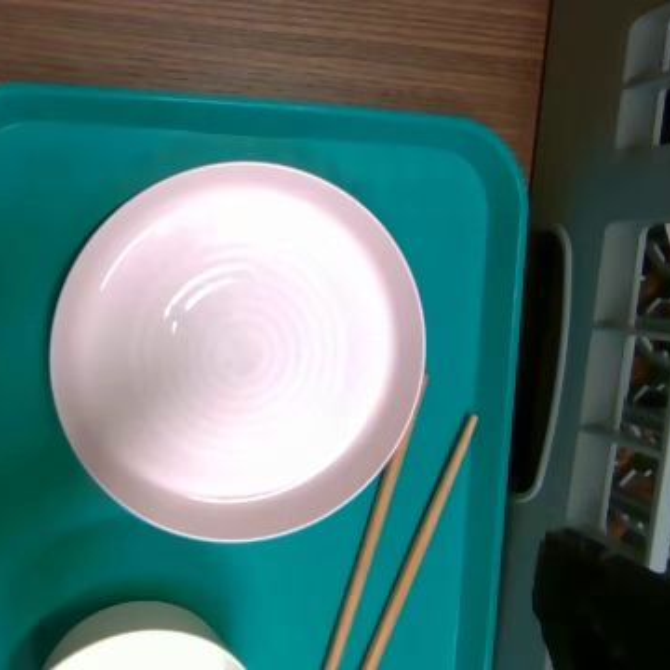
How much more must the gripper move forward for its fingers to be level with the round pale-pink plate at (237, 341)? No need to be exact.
Counting only the direction the gripper points, the round pale-pink plate at (237, 341) is ahead of the jaw tips by 0.21 m.
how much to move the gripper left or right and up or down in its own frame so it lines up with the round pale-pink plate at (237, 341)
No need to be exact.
Aligning the claw with the round pale-pink plate at (237, 341) in the gripper's frame takes 0.01 m to the left and 0.07 m down.
